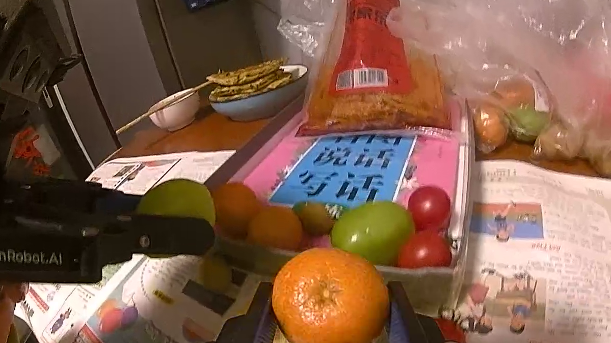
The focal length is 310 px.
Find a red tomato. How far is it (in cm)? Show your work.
Pixel: (427, 248)
Opposite edges: (400, 251), (449, 247)
Apparent size = sqrt((449 - 400)**2 + (251 - 247)**2) = 49 px
Actual size ~ 2.8 cm
Depth = focal length * actual size / apparent size = 310 * 2.8 / 49 = 17.7 cm
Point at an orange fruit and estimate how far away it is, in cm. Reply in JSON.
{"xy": [330, 295], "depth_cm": 9.5}
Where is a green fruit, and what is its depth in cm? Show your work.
Pixel: (373, 231)
Opposite edges: (342, 215), (405, 242)
Apparent size = sqrt((405 - 342)**2 + (242 - 215)**2) = 69 px
Actual size ~ 4.1 cm
Depth = focal length * actual size / apparent size = 310 * 4.1 / 69 = 18.4 cm
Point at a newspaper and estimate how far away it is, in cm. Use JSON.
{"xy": [574, 280], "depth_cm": 16.2}
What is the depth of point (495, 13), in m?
0.230
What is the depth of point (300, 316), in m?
0.096
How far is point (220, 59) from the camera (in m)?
1.106
